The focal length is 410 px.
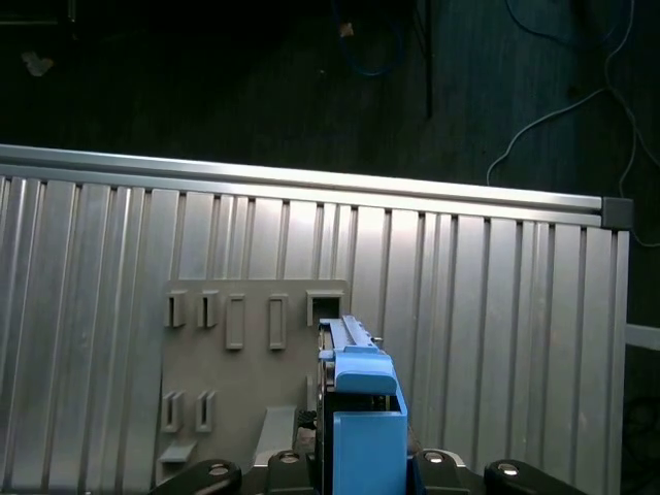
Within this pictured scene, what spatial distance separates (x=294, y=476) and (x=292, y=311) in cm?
35.8

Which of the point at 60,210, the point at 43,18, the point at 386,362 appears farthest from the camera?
the point at 43,18

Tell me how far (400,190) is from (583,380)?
311 millimetres

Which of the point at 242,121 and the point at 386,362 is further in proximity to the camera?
the point at 242,121

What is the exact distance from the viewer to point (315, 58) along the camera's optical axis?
1299 millimetres

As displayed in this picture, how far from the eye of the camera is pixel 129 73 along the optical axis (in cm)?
127.2

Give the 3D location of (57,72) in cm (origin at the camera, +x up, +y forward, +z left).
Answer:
(56.4, 126.2, 85.5)

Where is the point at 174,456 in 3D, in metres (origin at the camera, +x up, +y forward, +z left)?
(-0.206, 0.409, 0.158)

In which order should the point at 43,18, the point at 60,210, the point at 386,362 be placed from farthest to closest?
the point at 43,18 → the point at 60,210 → the point at 386,362

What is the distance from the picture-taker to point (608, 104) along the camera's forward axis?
134.0 centimetres

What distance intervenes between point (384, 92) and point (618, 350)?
1.046 meters

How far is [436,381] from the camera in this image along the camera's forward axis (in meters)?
0.469

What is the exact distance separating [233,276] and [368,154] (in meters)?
0.916

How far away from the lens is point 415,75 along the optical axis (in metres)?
1.308

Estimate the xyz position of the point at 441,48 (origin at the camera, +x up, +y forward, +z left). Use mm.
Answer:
(664, 1318, -363)

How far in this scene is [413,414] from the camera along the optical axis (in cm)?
46.6

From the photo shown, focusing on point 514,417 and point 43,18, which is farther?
point 43,18

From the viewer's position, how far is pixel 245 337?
1.482ft

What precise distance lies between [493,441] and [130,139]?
49.82 inches

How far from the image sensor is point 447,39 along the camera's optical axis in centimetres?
132.1

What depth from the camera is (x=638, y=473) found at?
127.0 centimetres

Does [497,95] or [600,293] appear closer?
[600,293]

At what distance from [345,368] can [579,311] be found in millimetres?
470
